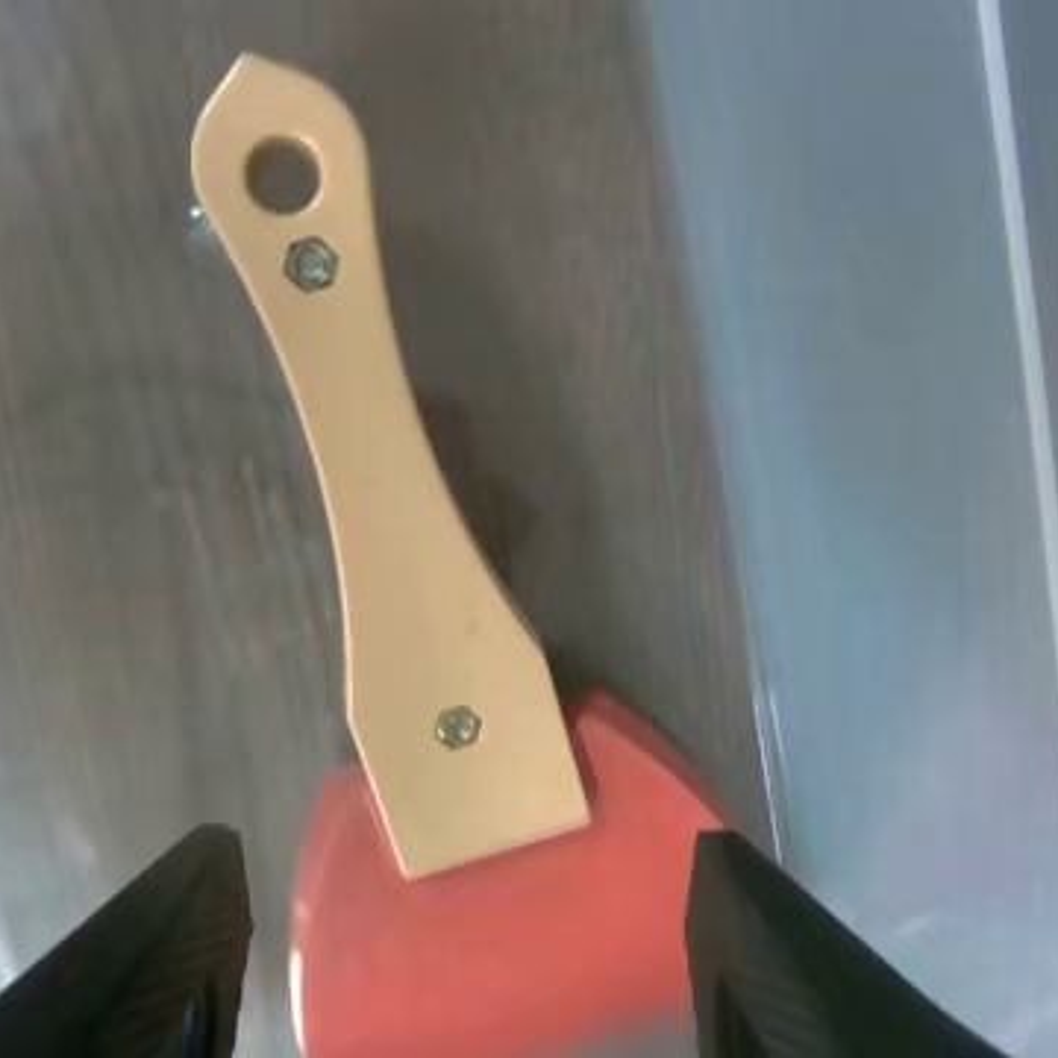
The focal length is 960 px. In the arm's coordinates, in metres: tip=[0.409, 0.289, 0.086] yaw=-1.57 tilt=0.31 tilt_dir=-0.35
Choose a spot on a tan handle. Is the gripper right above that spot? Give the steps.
Tan handle: pixel (474, 780)
Going straight down, the gripper lands at: (416, 691)
Offset right in the picture ≈ 0.010 m
Offset up in the picture ≈ -0.015 m
Picture right, in the arm's axes = (cos(yaw), sin(yaw)) = (cos(-1.57), sin(-1.57)) = (0.001, -1.000)
Picture up, in the arm's axes = (-sin(yaw), cos(yaw)) = (1.000, 0.001)
Move = offset right * picture right + offset up * picture up = 0.010 * (0.001, -1.000) + (-0.015) * (1.000, 0.001) = (-0.015, -0.010) m
New position = tip + move = (0.409, 0.289) + (-0.015, -0.010) = (0.394, 0.279) m
Distance to move = sqrt((-0.015)^2 + (-0.010)^2) = 0.018 m
Lined up (within 0.02 m)? 0.018 < 0.02, so yes
